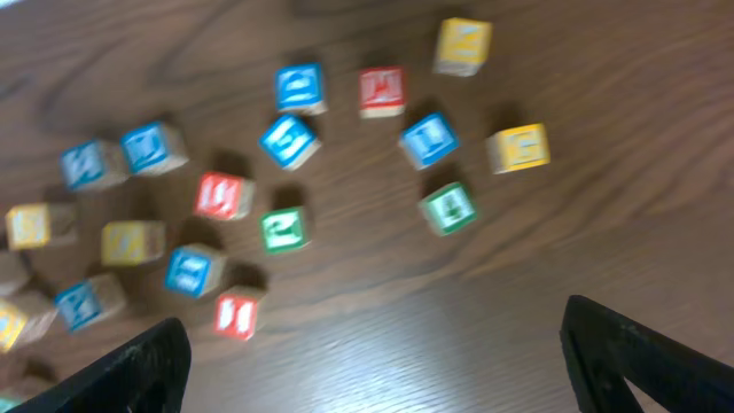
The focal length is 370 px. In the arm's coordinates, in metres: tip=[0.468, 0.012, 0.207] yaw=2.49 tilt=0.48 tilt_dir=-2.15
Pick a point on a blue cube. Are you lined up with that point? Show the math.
Blue cube: pixel (429, 141)
Spot straight below the gripper: (375, 260)
Offset right in the picture ≈ 0.040 m
Offset up in the picture ≈ 0.090 m
Picture right, in the arm's axes = (cos(yaw), sin(yaw)) = (cos(2.49), sin(2.49)) = (-0.795, 0.606)
Picture up, in the arm's axes = (-sin(yaw), cos(yaw)) = (-0.606, -0.795)
Move = offset right × picture right + offset up × picture up = 0.040 × (-0.795, 0.606) + 0.090 × (-0.606, -0.795) = (-0.086, -0.047) m
Goal = tip + move = (0.468, 0.012) + (-0.086, -0.047) = (0.382, -0.035) m
Distance to move = √((-0.086)² + (-0.047)²) = 0.098 m
Lined up (within 0.02 m)? 0.098 ≥ 0.02, so no
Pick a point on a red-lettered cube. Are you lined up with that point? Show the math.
Red-lettered cube: pixel (381, 79)
Spot straight below the gripper: (375, 260)
Offset right in the picture ≈ 0.005 m
Offset up in the picture ≈ 0.136 m
Picture right, in the arm's axes = (cos(yaw), sin(yaw)) = (cos(2.49), sin(2.49)) = (-0.795, 0.606)
Picture up, in the arm's axes = (-sin(yaw), cos(yaw)) = (-0.606, -0.795)
Move = offset right × picture right + offset up × picture up = 0.005 × (-0.795, 0.606) + 0.136 × (-0.606, -0.795) = (-0.086, -0.105) m
Goal = tip + move = (0.468, 0.012) + (-0.086, -0.105) = (0.382, -0.093) m
Distance to move = √((-0.086)² + (-0.105)²) = 0.136 m
Lined up (within 0.02 m)? 0.136 ≥ 0.02, so no
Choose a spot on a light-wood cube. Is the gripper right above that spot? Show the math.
Light-wood cube: pixel (41, 223)
Spot straight below the gripper: (375, 260)
Offset right in the picture ≈ -0.260 m
Offset up in the picture ≈ 0.029 m
Picture right, in the arm's axes = (cos(yaw), sin(yaw)) = (cos(2.49), sin(2.49)) = (-0.795, 0.606)
Picture up, in the arm's axes = (-sin(yaw), cos(yaw)) = (-0.606, -0.795)
Move = offset right × picture right + offset up × picture up = -0.260 × (-0.795, 0.606) + 0.029 × (-0.606, -0.795) = (0.189, -0.181) m
Goal = tip + move = (0.468, 0.012) + (0.189, -0.181) = (0.657, -0.169) m
Distance to move = √(0.189² + (-0.181)²) = 0.262 m
Lined up (within 0.02 m)? 0.262 ≥ 0.02, so no
